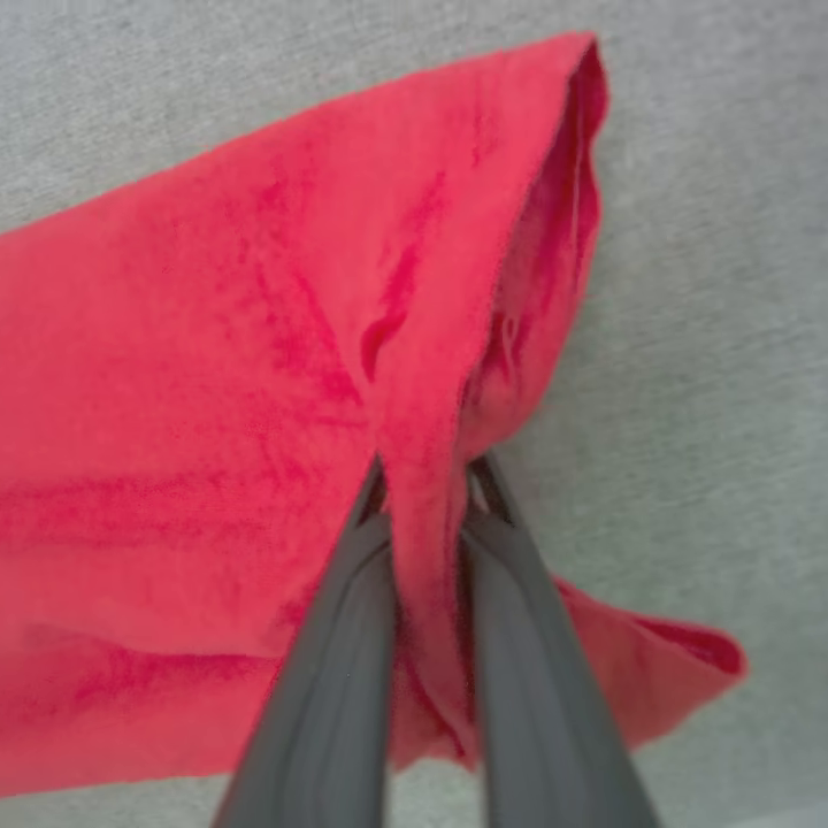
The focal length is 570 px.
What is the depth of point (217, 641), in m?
0.135
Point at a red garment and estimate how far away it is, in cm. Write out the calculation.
Position in the image: (71, 427)
Opposite edges: (127, 186), (178, 776)
Apparent size = √((178 − 127)² + (776 − 186)²) = 592 px
Physical size ≈ 15.0 cm
Depth = focal length × physical size / apparent size = 570 × 15.0 / 592 = 14.4 cm
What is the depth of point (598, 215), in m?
0.127
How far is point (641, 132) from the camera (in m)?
0.130
